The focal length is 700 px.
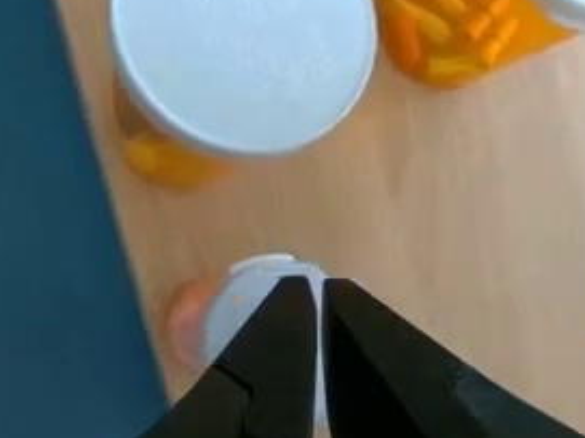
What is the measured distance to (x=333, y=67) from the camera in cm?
12.0

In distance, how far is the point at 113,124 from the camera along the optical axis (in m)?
0.170

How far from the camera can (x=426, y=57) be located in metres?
0.193

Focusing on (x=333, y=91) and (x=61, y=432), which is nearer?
(x=333, y=91)

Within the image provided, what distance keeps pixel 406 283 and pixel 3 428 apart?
0.392 feet

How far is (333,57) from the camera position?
120 mm

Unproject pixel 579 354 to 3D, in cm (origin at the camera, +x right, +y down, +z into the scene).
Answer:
(8.2, 3.9, 20.6)

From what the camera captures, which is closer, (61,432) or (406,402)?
(406,402)

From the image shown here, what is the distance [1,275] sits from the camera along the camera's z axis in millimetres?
199

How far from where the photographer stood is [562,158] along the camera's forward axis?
21.2 cm

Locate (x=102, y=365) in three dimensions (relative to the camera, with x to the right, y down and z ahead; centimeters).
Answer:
(-5.6, 4.3, 20.6)

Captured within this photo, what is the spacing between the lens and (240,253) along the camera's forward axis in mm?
179

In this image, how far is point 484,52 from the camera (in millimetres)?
180

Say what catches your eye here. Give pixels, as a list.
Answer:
- small white-capped bottle (260, 285)

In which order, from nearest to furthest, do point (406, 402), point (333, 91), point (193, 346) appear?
1. point (406, 402)
2. point (333, 91)
3. point (193, 346)

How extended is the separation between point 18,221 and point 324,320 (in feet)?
0.453

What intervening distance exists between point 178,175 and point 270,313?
0.083 m

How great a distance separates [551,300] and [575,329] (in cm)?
1.1
